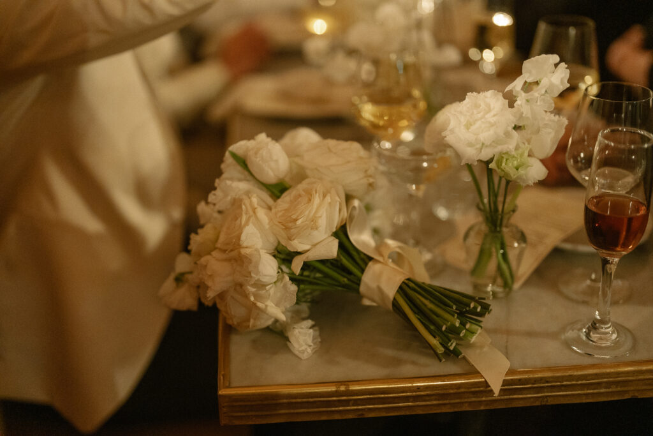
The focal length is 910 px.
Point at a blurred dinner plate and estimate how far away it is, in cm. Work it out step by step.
Location: (287, 96)
Opposite edges: (209, 108), (351, 93)
Size in the image = √((351 − 209)² + (108 − 93)²) = 143 px
Physical size ≈ 21.3 cm
Distance = focal length × physical size / size in the image = 910 × 21.3 / 143 = 135.5 cm
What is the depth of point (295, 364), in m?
0.800
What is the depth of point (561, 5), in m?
1.615
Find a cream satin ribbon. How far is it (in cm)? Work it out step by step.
Location: (393, 277)
Opposite edges: (330, 236), (505, 373)
Size in the image = √((505 − 330)² + (373 − 236)²) = 222 px
Physical size ≈ 19.8 cm
Distance = focal length × physical size / size in the image = 910 × 19.8 / 222 = 81.2 cm
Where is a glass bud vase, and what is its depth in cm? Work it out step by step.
Location: (494, 255)
Opposite edges: (490, 297), (499, 214)
Size in the image = √((499 − 490)² + (297 − 214)²) = 83 px
Physical size ≈ 7.8 cm
Distance = focal length × physical size / size in the image = 910 × 7.8 / 83 = 85.5 cm
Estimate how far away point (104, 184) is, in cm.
108.4
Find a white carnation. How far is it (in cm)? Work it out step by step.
Location: (481, 127)
Opposite edges: (457, 152), (507, 100)
Size in the image = √((507 − 457)² + (152 − 100)²) = 72 px
Physical size ≈ 5.9 cm
Distance = focal length × physical size / size in the image = 910 × 5.9 / 72 = 74.6 cm
